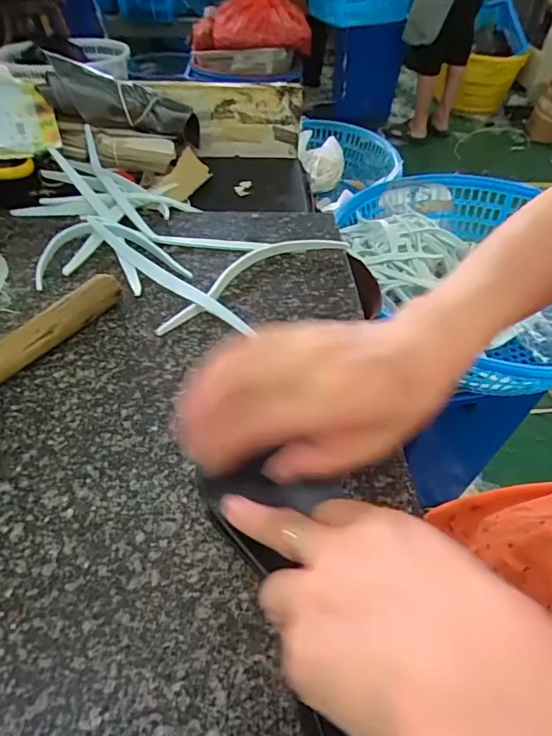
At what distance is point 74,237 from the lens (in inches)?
17.11

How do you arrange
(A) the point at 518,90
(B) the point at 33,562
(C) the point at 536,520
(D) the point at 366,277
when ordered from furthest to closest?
(A) the point at 518,90
(D) the point at 366,277
(C) the point at 536,520
(B) the point at 33,562

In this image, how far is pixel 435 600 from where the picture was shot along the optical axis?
15.0cm

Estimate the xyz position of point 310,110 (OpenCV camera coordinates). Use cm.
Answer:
(18.1, -134.2, 246.1)

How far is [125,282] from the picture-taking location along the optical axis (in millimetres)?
404

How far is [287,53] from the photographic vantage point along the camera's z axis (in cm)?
189.7

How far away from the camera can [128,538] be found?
0.257 m

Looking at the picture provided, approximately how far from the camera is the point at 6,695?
207mm

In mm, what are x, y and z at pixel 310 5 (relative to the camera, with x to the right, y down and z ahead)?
(132, -1383, 1800)

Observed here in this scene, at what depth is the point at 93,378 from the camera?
1.088 feet

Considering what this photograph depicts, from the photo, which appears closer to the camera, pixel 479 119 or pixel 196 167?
pixel 196 167

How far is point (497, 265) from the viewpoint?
0.303 m

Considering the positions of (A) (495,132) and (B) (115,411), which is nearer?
(B) (115,411)

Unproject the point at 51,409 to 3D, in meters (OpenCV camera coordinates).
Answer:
(-0.148, 0.028, 0.312)

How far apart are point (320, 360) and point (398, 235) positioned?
0.600 meters

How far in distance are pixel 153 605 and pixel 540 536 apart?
27.3 cm

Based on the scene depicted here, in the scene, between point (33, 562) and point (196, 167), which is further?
point (196, 167)

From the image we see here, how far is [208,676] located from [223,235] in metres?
0.363

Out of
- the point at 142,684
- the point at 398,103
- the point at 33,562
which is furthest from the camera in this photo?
the point at 398,103

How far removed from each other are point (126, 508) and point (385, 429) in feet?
0.497

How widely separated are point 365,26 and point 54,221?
6.483 feet

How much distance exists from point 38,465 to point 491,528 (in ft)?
1.140

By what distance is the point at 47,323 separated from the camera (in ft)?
1.104
